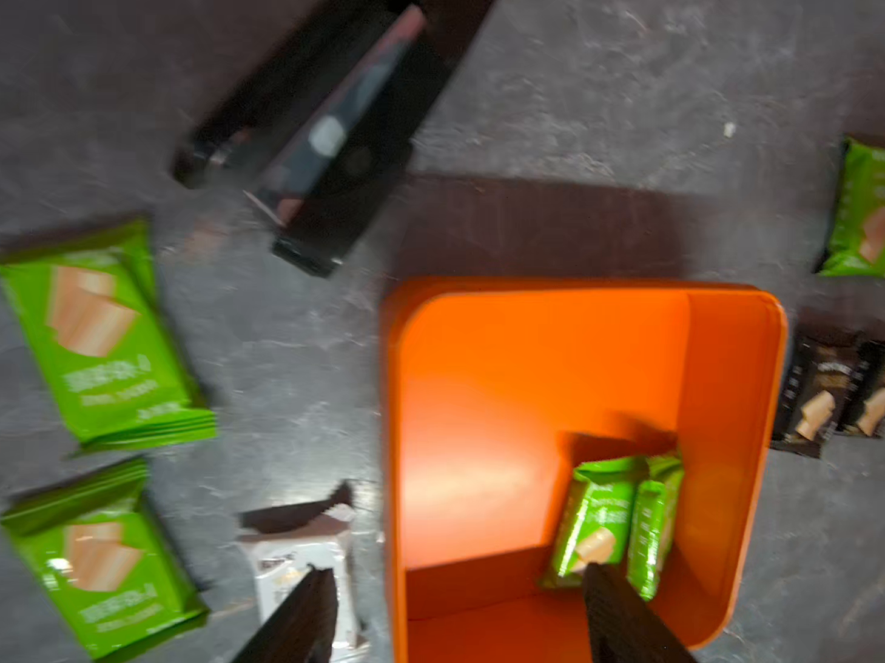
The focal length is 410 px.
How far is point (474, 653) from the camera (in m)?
0.22
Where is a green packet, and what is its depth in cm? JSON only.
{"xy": [79, 289], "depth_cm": 15.1}
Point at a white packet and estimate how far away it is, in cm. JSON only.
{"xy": [314, 546], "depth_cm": 19.7}
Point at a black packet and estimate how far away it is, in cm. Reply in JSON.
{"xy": [819, 385], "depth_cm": 27.0}
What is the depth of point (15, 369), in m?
0.16
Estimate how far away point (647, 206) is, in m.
0.23
